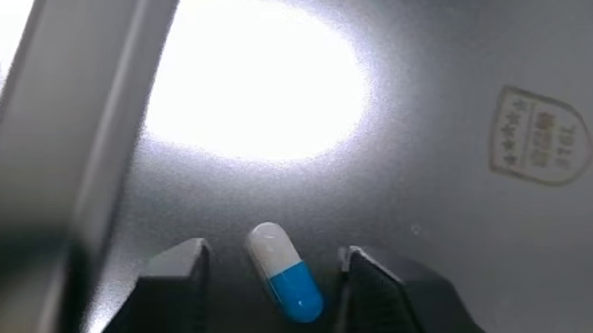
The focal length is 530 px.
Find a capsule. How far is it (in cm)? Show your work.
Location: (285, 273)
Edge pixels: (258, 227), (312, 320)
Size in pixels = sqrt((312 - 258)**2 + (320 - 227)**2) = 108 px
True size ~ 2.2 cm
Depth = focal length * true size / size in pixels = 530 * 2.2 / 108 = 10.8 cm
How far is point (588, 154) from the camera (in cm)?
11.7
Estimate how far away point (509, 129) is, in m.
0.116
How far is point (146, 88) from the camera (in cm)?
10.9
